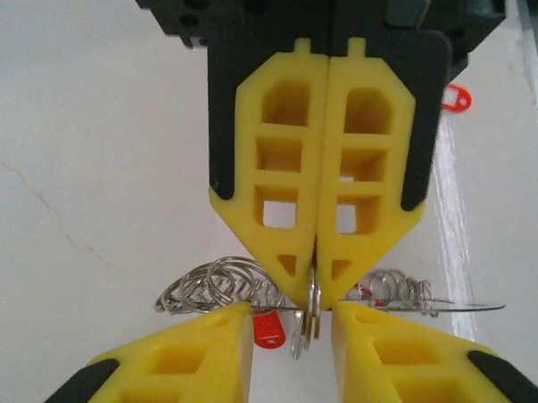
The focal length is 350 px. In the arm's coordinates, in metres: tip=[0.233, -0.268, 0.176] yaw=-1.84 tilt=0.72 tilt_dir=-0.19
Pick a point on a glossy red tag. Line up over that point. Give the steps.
Glossy red tag: at (269, 329)
Going straight down, the gripper lands at: (308, 296)
Gap right in the picture ≈ -0.028 m
Gap up in the picture ≈ -0.021 m
Picture right, in the arm's axes = (cos(yaw), sin(yaw)) = (cos(-1.84), sin(-1.84)) = (-0.266, -0.964)
Picture up, in the arm's axes = (-sin(yaw), cos(yaw)) = (0.964, -0.266)
Move = gap right × picture right + gap up × picture up = -0.028 × (-0.266, -0.964) + (-0.021) × (0.964, -0.266) = (-0.013, 0.033) m
Target = tip + move = (0.233, -0.268) + (-0.013, 0.033) = (0.220, -0.235) m
Length of the move = √((-0.013)² + 0.033²) = 0.035 m
Lined up already (within 0.02 m)? 0.035 ≥ 0.02, so no
